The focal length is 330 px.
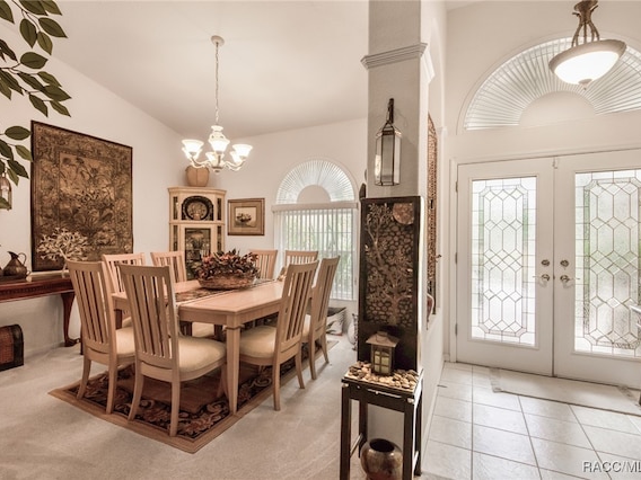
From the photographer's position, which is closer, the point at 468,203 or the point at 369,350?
the point at 369,350

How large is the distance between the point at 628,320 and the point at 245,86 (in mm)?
4522

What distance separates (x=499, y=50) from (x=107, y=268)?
429 centimetres

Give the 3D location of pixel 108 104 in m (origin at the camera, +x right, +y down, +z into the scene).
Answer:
(-2.79, -1.79, 4.24)

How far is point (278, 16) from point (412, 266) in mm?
2631

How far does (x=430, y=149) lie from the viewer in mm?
2560

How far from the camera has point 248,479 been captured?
1773 millimetres

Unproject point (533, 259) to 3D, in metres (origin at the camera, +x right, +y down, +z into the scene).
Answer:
(2.02, 0.19, 3.27)

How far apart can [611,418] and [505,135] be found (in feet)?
8.12

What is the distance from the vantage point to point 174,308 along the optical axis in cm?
208

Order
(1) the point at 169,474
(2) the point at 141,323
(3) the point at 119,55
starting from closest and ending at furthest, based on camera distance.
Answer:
(1) the point at 169,474, (2) the point at 141,323, (3) the point at 119,55

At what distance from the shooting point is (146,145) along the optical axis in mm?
4777

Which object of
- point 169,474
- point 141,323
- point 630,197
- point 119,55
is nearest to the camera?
point 169,474

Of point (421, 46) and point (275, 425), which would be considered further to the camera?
point (275, 425)

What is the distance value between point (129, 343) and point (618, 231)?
4163 mm

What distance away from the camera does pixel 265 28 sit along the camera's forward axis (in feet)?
10.3

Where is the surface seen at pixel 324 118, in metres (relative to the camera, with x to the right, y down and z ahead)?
(0.05, -1.68, 4.61)

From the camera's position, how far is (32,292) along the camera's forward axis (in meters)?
3.23

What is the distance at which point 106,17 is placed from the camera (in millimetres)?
3143

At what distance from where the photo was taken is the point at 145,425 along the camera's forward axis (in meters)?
2.19

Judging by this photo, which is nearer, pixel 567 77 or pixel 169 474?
pixel 169 474

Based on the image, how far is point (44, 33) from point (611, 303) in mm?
4064

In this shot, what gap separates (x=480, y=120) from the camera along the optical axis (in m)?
3.49
